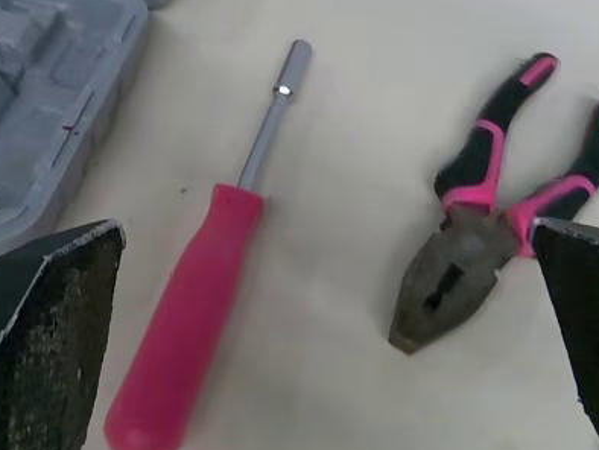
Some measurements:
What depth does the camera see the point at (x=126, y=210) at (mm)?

202 mm

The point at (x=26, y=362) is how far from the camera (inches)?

2.5 in

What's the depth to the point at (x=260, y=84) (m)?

0.241 m

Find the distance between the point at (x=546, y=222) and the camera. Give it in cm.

9.6 cm

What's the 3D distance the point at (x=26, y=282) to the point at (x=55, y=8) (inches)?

7.6 in

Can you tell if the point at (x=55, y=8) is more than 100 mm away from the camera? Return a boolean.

true

